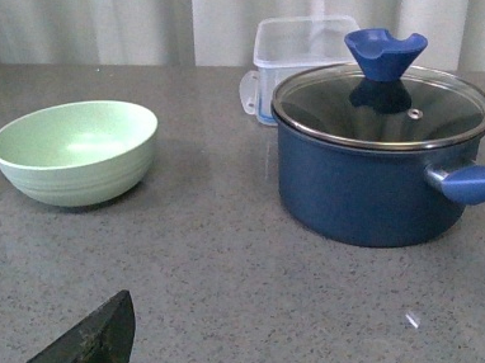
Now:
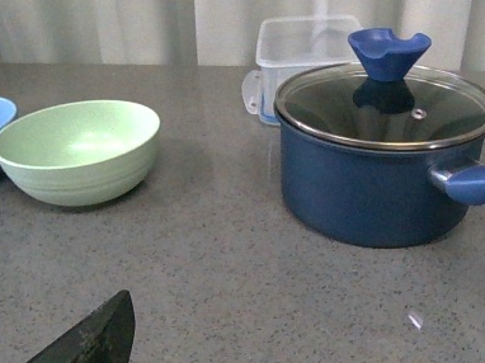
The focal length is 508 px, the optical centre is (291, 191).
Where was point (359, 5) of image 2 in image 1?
[357, 6]
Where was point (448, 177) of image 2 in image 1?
[445, 176]
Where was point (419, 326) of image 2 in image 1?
[416, 325]
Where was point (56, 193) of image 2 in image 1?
[54, 194]
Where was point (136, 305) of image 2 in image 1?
[135, 305]
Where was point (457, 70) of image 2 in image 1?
[454, 70]
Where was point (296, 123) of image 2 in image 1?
[293, 124]
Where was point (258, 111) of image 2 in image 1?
[255, 111]
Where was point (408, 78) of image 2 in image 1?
[404, 78]
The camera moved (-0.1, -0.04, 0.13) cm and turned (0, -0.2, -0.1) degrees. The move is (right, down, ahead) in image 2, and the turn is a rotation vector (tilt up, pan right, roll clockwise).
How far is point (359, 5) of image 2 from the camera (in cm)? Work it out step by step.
Same point in image 1: (357, 6)
Lens distortion: small
Corrected for the turn = (357, 6) rotated by (0, 0.2, 0.1) degrees = (359, 6)
Shift in y = 6 - 5 = 1 px, too small to triangulate
Depth ≈ 71.7 cm
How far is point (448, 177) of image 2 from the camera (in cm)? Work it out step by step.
Same point in image 1: (445, 176)
Lens distortion: small
Corrected for the turn = (445, 176) rotated by (0, 0.2, 0.1) degrees = (447, 176)
Shift in x = 447 - 448 = -1 px, too small to triangulate
Depth ≈ 33.4 cm
